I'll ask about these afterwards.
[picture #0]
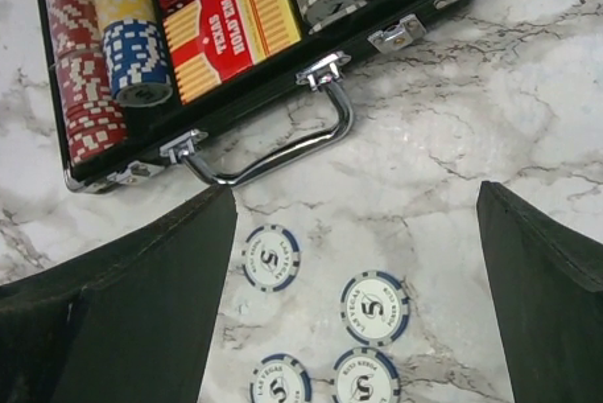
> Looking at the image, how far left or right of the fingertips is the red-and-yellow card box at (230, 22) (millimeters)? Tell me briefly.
Maybe 85 mm left.
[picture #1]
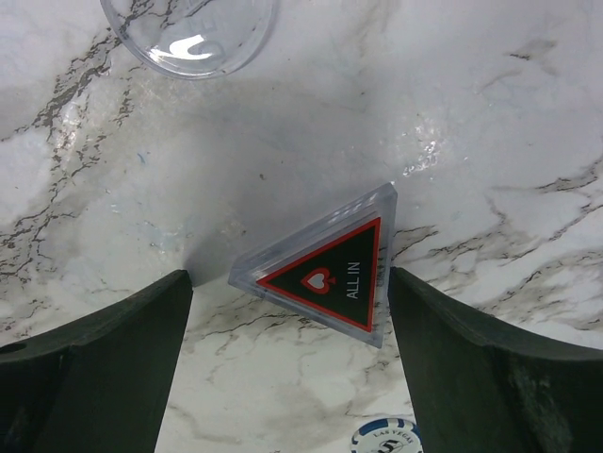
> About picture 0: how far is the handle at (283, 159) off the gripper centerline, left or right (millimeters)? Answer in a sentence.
It's 50 mm left.
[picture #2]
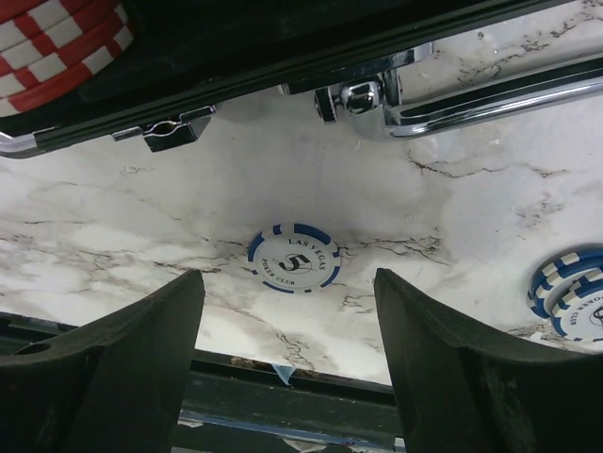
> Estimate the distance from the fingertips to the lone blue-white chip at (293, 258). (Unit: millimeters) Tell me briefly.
Something like 13 mm.
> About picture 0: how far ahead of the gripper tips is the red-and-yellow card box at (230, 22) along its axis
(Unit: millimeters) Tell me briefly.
Approx. 180 mm.
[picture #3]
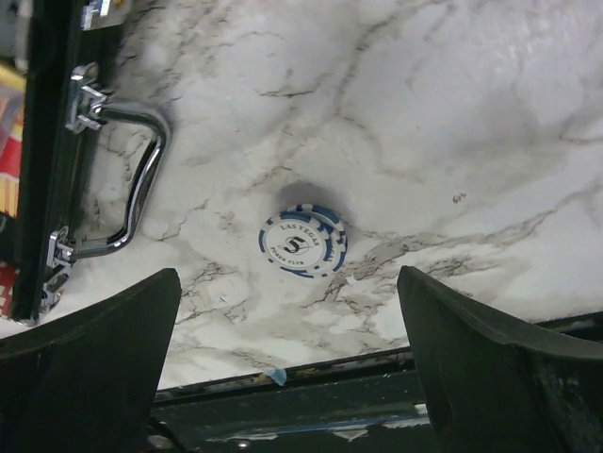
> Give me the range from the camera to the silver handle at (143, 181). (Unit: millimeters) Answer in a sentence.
It's roughly 205 mm from the lens.
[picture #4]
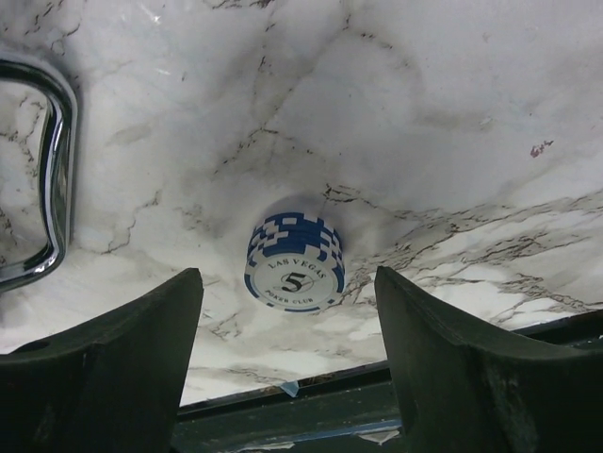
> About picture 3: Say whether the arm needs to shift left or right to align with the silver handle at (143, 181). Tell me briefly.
left
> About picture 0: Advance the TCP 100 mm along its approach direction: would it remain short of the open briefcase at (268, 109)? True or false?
True.
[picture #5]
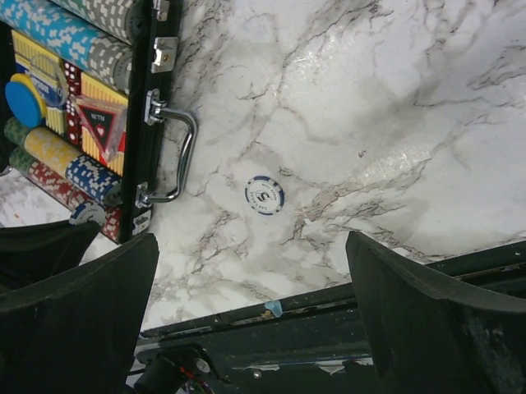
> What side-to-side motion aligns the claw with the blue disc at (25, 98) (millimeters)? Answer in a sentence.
My estimate is 254 mm left.
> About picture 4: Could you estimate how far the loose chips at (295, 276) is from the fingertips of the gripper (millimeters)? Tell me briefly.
Estimated at 5 mm.
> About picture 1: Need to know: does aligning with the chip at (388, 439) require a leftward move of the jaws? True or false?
False.
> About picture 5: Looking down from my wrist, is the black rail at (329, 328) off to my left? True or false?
False.
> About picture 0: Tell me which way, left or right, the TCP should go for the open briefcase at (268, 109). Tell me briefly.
Easy: left.
